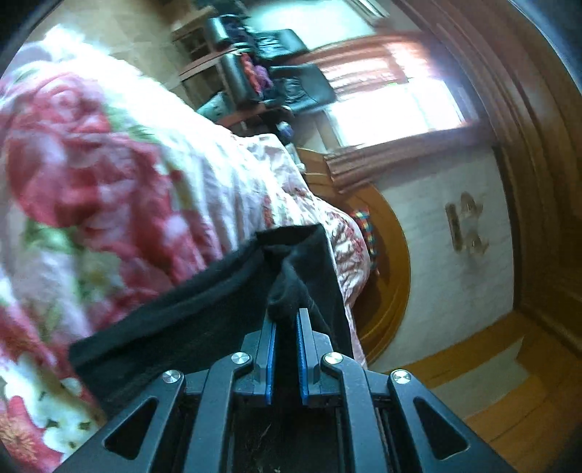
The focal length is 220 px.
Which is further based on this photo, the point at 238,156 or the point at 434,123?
the point at 434,123

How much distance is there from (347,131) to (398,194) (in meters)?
0.724

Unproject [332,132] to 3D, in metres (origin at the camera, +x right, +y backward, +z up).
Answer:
(0.414, -1.761, 1.076)

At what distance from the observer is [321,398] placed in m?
0.062

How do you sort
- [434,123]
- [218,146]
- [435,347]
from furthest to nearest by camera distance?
[435,347] → [434,123] → [218,146]

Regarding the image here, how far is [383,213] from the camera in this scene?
1.779m

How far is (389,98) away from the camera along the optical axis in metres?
1.566

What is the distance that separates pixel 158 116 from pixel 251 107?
146.9 centimetres

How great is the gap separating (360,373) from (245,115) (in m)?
1.588

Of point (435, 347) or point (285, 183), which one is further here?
point (435, 347)

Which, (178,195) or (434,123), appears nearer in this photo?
(178,195)

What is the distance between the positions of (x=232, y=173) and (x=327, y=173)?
5.741 ft

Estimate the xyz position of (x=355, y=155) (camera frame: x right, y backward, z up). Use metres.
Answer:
(0.569, -1.649, 0.807)

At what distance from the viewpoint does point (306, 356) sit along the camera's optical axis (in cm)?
8.0

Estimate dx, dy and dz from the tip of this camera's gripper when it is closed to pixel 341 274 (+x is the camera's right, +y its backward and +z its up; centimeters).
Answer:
(35.1, -127.3, -9.8)

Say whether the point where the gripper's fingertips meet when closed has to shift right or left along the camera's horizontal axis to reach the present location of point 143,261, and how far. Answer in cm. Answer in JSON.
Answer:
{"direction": "left", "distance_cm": 7.5}

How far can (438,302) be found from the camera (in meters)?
1.860

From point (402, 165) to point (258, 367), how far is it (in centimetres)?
204.6

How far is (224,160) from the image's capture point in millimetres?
178

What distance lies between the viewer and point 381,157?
1.610m

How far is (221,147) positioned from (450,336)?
2758 millimetres

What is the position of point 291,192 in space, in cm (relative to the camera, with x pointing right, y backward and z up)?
(1.4, -61.0, 17.1)

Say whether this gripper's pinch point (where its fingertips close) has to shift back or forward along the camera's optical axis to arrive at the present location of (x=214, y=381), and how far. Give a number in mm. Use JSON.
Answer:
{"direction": "back", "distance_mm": 68}

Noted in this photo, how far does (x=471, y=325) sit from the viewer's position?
181.6 centimetres

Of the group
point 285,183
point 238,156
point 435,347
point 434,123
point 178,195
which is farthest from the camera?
point 435,347

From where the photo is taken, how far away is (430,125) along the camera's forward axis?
5.015 ft

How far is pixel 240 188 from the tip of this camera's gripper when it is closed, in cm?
12.5
